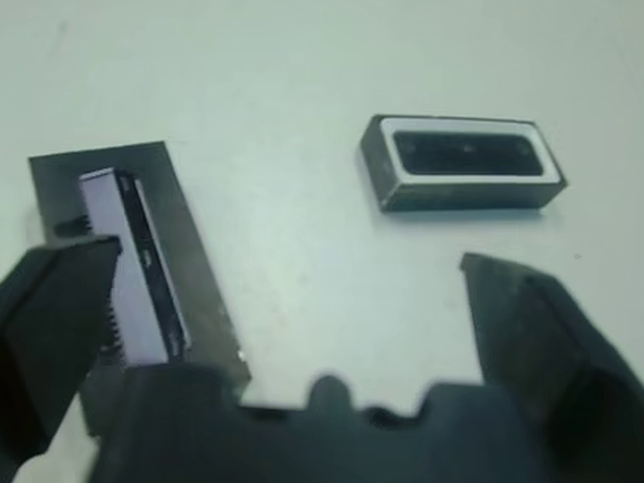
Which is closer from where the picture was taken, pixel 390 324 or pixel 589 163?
pixel 390 324

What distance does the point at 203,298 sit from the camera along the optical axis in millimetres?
160

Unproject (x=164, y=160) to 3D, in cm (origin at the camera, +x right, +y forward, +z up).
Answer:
(-6.5, 18.9, 3.4)

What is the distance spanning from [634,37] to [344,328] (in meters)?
0.410

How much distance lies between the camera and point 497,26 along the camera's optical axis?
370mm

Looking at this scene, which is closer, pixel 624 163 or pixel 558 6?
pixel 624 163

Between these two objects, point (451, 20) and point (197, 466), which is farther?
point (451, 20)

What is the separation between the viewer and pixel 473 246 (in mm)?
244

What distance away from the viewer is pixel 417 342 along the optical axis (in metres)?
0.203

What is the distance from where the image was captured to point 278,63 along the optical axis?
0.278 meters

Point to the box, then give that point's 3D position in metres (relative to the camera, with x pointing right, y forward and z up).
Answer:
(462, 160), at (0.073, 0.247, 0.042)

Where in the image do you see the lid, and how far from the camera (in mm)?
[146,275], 158 mm

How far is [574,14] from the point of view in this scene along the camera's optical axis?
0.417 meters

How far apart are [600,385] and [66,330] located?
93 mm

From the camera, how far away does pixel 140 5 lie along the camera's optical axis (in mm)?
272

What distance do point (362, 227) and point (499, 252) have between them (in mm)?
76

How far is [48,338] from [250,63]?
228 millimetres

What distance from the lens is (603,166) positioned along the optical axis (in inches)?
12.36

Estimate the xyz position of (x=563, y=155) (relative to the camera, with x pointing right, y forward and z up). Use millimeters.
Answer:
(154, 308, 54)
